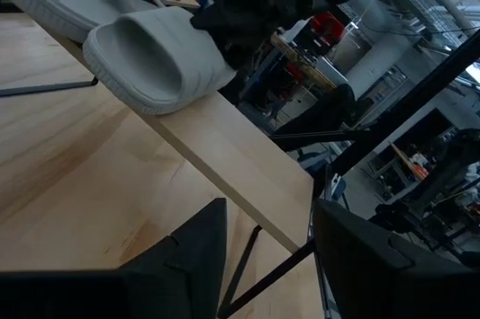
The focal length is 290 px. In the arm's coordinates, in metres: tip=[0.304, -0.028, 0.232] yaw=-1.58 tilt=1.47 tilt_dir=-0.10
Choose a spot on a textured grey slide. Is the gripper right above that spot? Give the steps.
Textured grey slide: at (155, 59)
Where the gripper would land: below the picture
Error right in the picture ≈ -0.090 m
Error up in the picture ≈ 0.193 m
Picture right, in the arm's axes = (cos(yaw), sin(yaw)) = (cos(-1.58), sin(-1.58)) = (-0.009, -1.000)
Picture up, in the arm's axes = (-sin(yaw), cos(yaw)) = (1.000, -0.009)
Move = error right × picture right + error up × picture up = -0.090 × (-0.009, -1.000) + 0.193 × (1.000, -0.009) = (0.194, 0.088) m
Goal = tip + move = (0.304, -0.028) + (0.194, 0.088) = (0.498, 0.060) m
Length of the move = √(0.194² + 0.088²) = 0.213 m
Lined up (within 0.02 m)? 0.213 ≥ 0.02, so no
